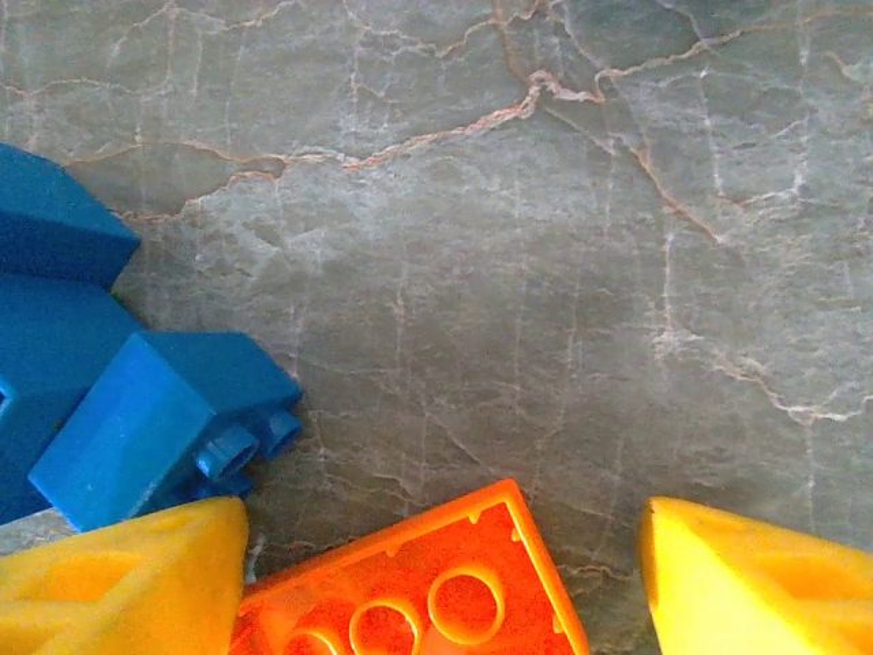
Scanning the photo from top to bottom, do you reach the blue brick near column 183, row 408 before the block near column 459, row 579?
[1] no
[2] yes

2

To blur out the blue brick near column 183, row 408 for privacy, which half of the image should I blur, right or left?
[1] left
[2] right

1

